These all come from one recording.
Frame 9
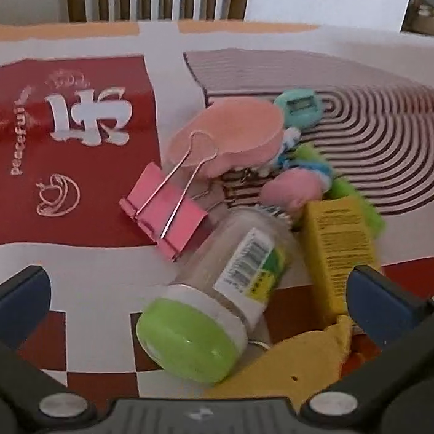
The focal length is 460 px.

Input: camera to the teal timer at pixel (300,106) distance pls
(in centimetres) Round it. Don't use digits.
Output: Thirty-three centimetres
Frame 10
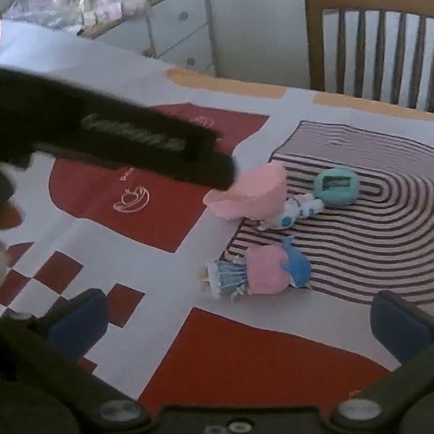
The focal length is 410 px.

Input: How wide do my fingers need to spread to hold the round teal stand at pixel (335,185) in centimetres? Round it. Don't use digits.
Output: Four centimetres
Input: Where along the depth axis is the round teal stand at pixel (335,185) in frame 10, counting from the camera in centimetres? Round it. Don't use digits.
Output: Thirty-three centimetres
